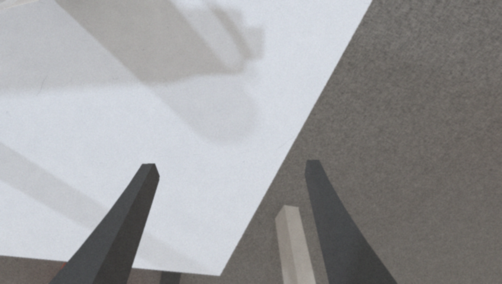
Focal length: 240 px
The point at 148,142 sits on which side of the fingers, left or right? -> Left.
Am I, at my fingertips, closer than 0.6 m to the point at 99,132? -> Yes.
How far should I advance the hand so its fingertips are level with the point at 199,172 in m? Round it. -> Around 0.18 m.
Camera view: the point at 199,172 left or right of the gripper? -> Left.
